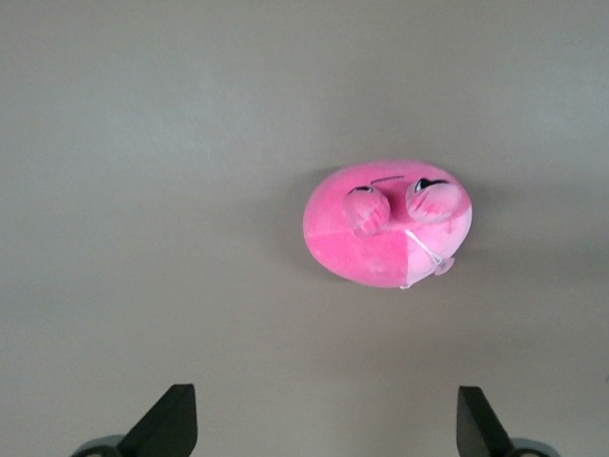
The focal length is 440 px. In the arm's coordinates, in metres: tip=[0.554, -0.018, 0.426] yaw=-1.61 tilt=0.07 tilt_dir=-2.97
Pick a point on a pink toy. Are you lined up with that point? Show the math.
Pink toy: pixel (385, 222)
Where the gripper would land: (340, 255)
Error right in the picture ≈ 0.043 m
Error up in the picture ≈ 0.044 m
Picture right, in the arm's axes = (cos(yaw), sin(yaw)) = (cos(-1.61), sin(-1.61)) = (-0.039, -0.999)
Picture up, in the arm's axes = (-sin(yaw), cos(yaw)) = (0.999, -0.039)
Move = error right × picture right + error up × picture up = 0.043 × (-0.039, -0.999) + 0.044 × (0.999, -0.039) = (0.042, -0.045) m
New position = tip + move = (0.554, -0.018) + (0.042, -0.045) = (0.596, -0.063) m
Length of the move = √(0.042² + (-0.045)²) = 0.062 m
Lined up (within 0.02 m)? 0.062 ≥ 0.02, so no
